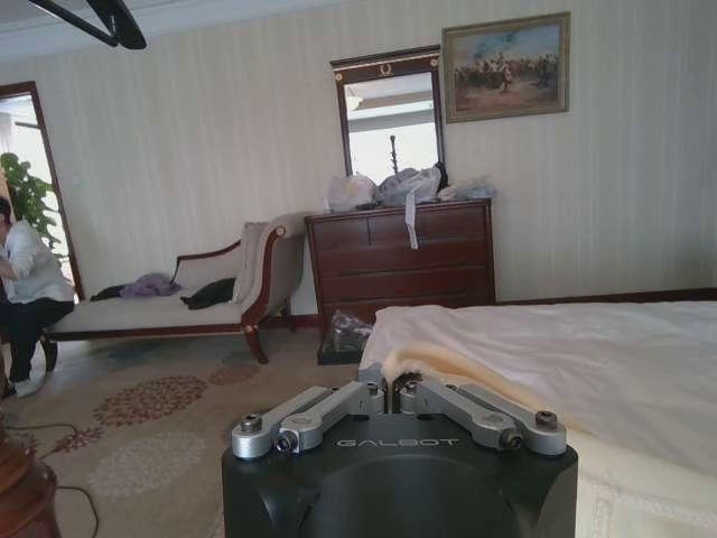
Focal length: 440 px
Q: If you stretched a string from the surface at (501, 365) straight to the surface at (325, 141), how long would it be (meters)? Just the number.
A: 2.627
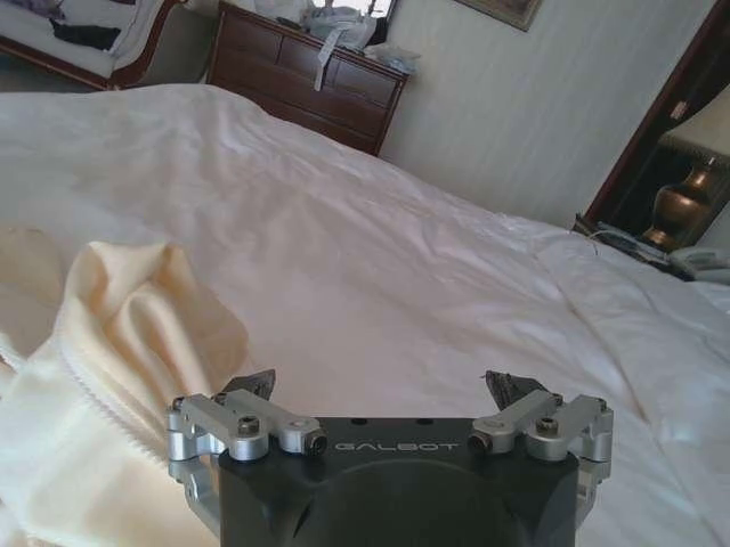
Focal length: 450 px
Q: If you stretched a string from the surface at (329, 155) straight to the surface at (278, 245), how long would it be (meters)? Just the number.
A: 0.667
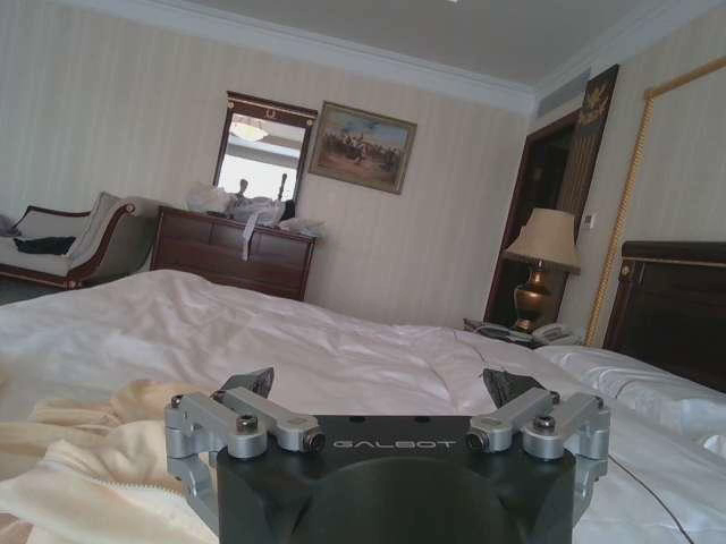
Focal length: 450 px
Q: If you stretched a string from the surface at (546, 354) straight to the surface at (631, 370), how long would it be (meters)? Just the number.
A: 0.337
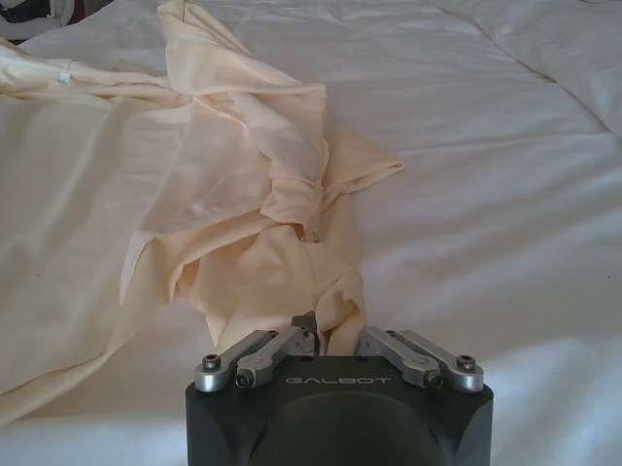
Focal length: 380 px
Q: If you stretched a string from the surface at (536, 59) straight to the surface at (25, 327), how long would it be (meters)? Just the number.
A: 0.695
